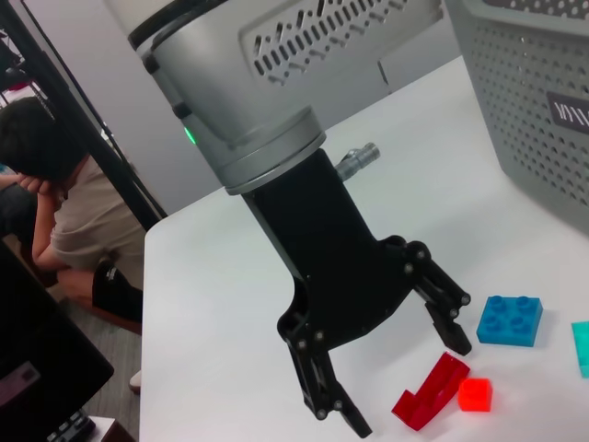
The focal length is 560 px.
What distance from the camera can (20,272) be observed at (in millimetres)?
591

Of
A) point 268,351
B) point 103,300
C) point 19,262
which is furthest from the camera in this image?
point 103,300

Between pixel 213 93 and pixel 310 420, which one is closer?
pixel 213 93

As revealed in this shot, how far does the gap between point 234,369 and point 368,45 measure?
282 mm

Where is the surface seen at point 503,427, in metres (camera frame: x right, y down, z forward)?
(0.106, 0.107, 0.294)

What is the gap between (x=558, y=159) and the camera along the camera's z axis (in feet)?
1.147

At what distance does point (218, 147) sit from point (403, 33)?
90 mm

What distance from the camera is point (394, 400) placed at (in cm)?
33.9

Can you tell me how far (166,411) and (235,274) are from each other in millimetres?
150

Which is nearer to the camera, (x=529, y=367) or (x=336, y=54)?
(x=336, y=54)

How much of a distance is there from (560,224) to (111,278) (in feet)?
4.054

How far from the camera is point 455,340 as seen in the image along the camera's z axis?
315 millimetres

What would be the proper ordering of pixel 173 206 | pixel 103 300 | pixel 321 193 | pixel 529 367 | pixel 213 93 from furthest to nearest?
1. pixel 103 300
2. pixel 173 206
3. pixel 529 367
4. pixel 321 193
5. pixel 213 93

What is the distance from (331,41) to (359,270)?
10.8 cm

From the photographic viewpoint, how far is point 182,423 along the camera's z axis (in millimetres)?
404

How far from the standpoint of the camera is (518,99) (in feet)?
1.184

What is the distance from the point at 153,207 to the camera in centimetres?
109.6

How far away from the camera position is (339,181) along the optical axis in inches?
10.19

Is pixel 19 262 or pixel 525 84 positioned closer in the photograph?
pixel 525 84

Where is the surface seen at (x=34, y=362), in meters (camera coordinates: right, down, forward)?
(-0.295, 0.154, 0.626)

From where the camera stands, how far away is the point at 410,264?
28.5 cm

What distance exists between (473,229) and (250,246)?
0.751 ft

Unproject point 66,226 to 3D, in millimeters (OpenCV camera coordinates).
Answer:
(-565, 7, 1359)
